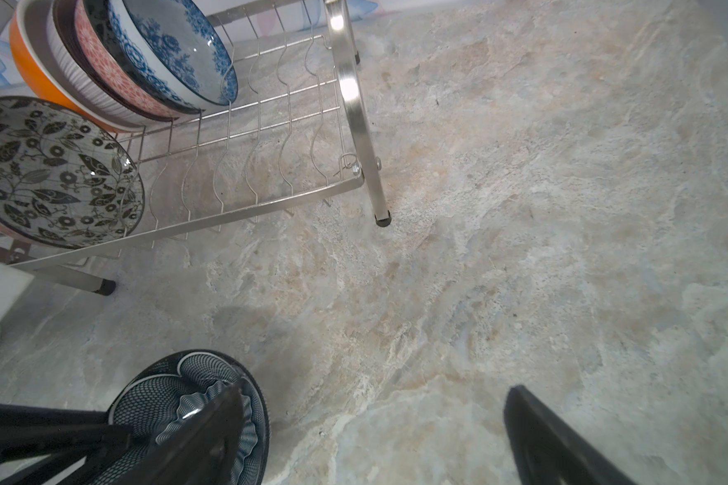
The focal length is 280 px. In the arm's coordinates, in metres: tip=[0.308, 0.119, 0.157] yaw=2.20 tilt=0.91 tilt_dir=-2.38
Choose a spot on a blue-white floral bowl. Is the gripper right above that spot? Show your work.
Blue-white floral bowl: at (174, 49)
Going straight down, the gripper lands at: (400, 387)
Error right in the picture ≈ -0.207 m
Error up in the picture ≈ 0.290 m
Picture right, in the arm's axes = (cos(yaw), sin(yaw)) = (cos(2.20), sin(2.20)) = (-0.589, 0.808)
Picture up, in the arm's axes = (-sin(yaw), cos(yaw)) = (-0.808, -0.589)
Move = error right × picture right + error up × picture up = -0.207 × (-0.589, 0.808) + 0.290 × (-0.808, -0.589) = (-0.112, -0.338) m
New position = tip + move = (0.308, 0.119) + (-0.112, -0.338) = (0.196, -0.219) m
Distance to move = √((-0.112)² + (-0.338)²) = 0.356 m
Lined up (within 0.02 m)? 0.356 ≥ 0.02, so no
